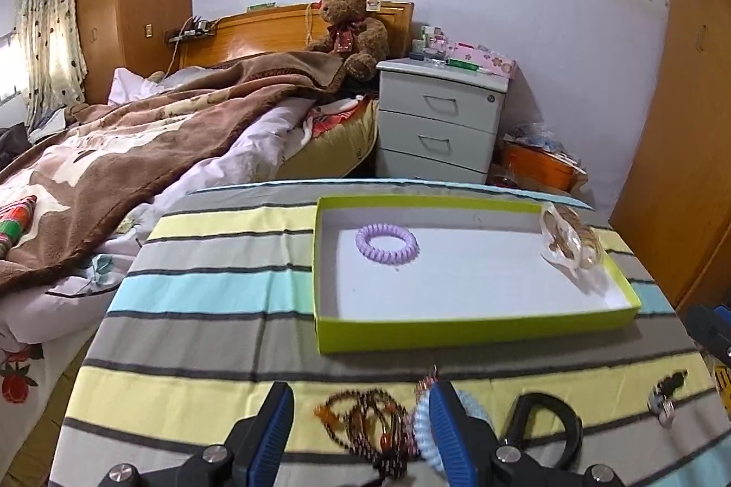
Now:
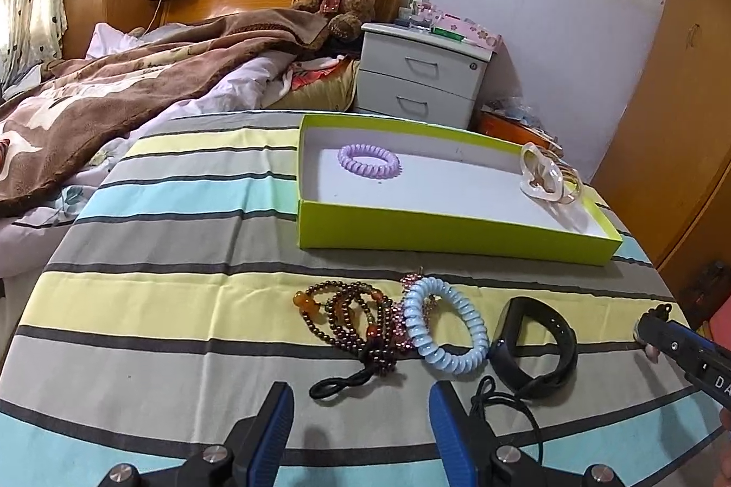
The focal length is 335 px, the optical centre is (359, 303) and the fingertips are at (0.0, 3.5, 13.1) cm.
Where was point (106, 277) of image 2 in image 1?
[143, 379]
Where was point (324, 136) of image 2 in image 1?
[341, 217]
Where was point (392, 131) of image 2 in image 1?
[408, 206]
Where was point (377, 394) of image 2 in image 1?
out of view
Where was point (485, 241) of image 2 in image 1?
[500, 333]
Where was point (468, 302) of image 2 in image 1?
[478, 403]
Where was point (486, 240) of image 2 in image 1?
[501, 332]
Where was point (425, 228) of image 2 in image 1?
[439, 332]
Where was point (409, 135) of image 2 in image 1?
[424, 208]
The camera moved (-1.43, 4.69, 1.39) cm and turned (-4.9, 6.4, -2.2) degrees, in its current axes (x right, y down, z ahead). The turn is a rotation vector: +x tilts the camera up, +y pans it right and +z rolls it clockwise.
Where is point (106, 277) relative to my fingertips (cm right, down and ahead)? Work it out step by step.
Same point in image 1: (143, 379)
Lens distortion: too large to triangulate
Depth by eye ≈ 16.5 cm
Right of the camera ≈ -15.9 cm
Down from the camera ≈ -1.6 cm
Offset = (right, down, depth) − fingertips = (-15.9, -1.6, 16.5) − (0.0, 3.5, 13.1) = (-15.9, -5.1, 3.4) cm
Between the fingers? no
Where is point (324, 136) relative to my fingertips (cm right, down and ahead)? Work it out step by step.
Same point in image 1: (341, 217)
Lens distortion: too large to triangulate
Depth by eye ≈ 28.1 cm
Right of the camera ≈ -3.3 cm
Down from the camera ≈ -15.5 cm
Offset = (right, down, depth) − fingertips = (-3.3, -15.5, 28.1) − (0.0, 3.5, 13.1) = (-3.3, -19.0, 15.0) cm
Between the fingers? no
